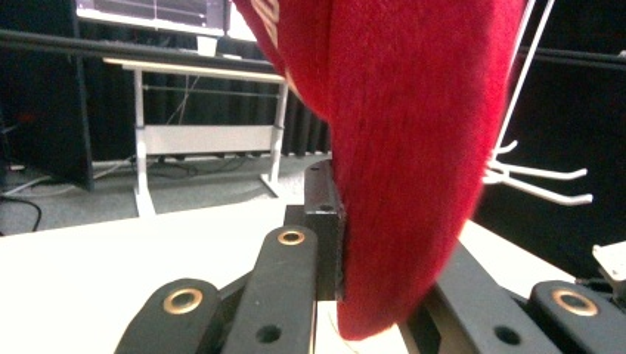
How far apart, point to point, are point x=217, y=120 and the red fabric at x=414, y=148? Measure in centimetres.
Answer:
192.2
From where the camera is, is the red fabric at x=414, y=148 the more distant one compared to point x=229, y=174? Reply YES or NO.
Answer:
NO.
what is distance of point x=68, y=288 to the camera
Measure in centimetres.
Answer:
33.2
how far apart point x=76, y=44 and point x=104, y=238
Measure in centimetres.
Answer:
69.7
What distance is point x=76, y=44 from the camera at? Measure in centimetres.
Answer:
83.6
